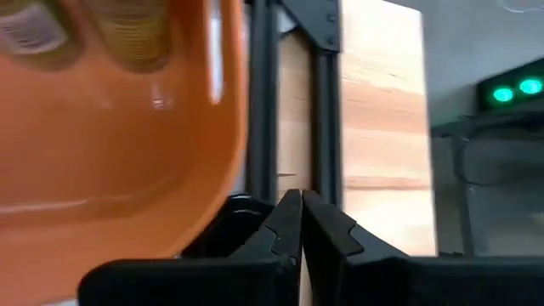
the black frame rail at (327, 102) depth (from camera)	24.0 centimetres
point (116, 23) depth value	14.3 centimetres
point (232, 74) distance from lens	10.2 centimetres
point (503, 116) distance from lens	108.5 centimetres
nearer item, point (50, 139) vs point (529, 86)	Point (50, 139)
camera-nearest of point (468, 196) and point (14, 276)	Point (14, 276)
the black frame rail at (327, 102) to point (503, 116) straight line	120.8 centimetres
